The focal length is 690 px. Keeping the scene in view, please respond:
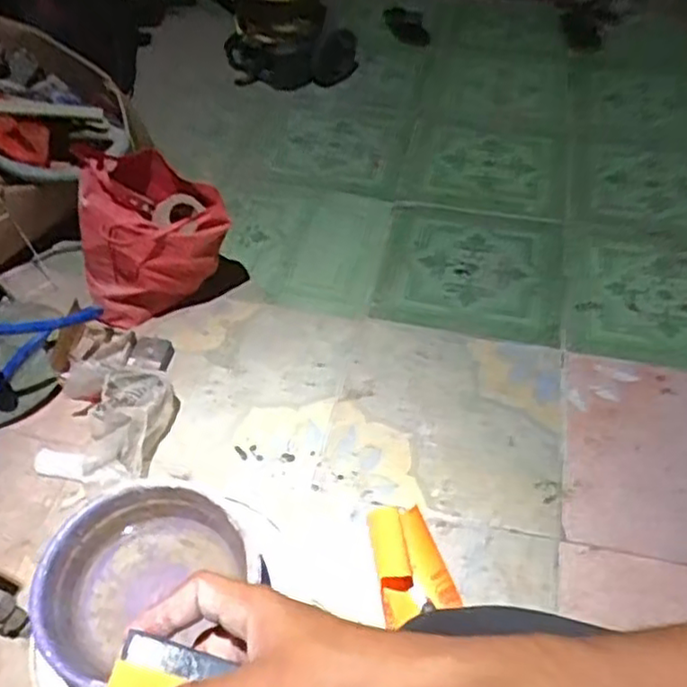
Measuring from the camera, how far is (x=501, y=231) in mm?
1552

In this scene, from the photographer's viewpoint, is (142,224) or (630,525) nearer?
(630,525)

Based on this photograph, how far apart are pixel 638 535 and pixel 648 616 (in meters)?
0.123

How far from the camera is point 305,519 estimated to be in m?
1.113

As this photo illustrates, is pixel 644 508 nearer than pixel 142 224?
Yes

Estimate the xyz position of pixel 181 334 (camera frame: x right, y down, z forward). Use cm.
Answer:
(-31.6, -1.7, 135.1)

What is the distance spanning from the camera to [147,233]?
4.072 feet

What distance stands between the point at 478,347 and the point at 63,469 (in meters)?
0.780

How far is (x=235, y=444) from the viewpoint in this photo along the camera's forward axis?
1193 millimetres

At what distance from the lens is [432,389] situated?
1.288 m

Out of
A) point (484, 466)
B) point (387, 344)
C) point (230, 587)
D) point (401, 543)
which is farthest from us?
point (387, 344)

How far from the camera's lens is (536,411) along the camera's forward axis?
48.80 inches

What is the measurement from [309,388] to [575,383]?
0.486 m

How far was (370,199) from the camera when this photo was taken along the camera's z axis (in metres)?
1.660

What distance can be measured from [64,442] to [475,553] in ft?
2.317

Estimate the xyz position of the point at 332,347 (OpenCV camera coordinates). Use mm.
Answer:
(-22, 8, 1330)

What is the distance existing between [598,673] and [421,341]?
1059 millimetres

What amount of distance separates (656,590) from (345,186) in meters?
1.130

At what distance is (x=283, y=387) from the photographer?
1266 millimetres

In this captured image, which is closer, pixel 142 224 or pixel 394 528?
pixel 394 528

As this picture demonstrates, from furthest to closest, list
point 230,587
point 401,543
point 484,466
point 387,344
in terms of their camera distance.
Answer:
point 387,344 → point 484,466 → point 401,543 → point 230,587

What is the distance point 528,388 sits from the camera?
127.5 cm

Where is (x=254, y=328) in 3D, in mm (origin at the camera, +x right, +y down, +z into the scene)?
(-178, -29, 1377)
